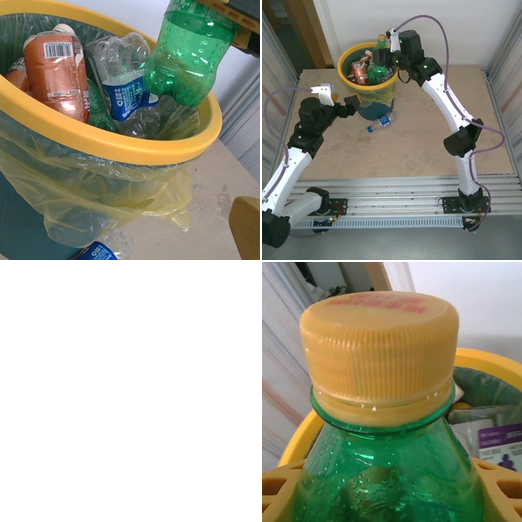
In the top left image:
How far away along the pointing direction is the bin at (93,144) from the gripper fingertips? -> 6.0 cm
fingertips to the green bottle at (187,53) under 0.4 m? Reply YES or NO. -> YES
